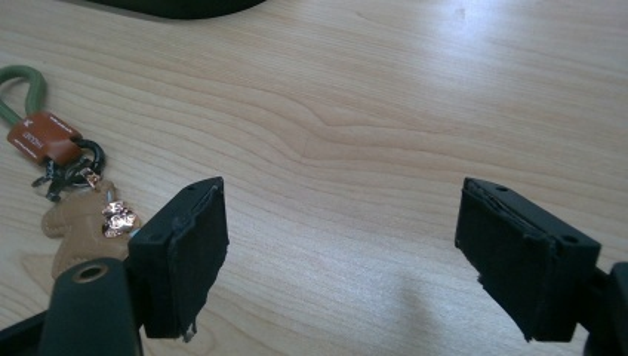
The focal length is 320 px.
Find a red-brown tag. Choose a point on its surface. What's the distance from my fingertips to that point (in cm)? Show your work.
Where the fingertips would meet: pixel (338, 196), depth ≈ 11.2 cm
Red-brown tag: pixel (42, 135), depth ≈ 17.1 cm
Forward = object depth - fingertip depth = 17.1 - 11.2 = 5.9 cm
Right of the fingertips ≈ -15.4 cm
Down from the fingertips ≈ -2.9 cm
Total distance = sqrt(forward^2 + right^2 + down^2) = sqrt(5.9^2 + (-15.4)^2 + (-2.9)^2) = 16.7 cm
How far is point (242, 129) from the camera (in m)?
0.181
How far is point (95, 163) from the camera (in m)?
0.166
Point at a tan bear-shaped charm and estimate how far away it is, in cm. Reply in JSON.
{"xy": [74, 221], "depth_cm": 14.9}
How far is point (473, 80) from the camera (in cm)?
19.3
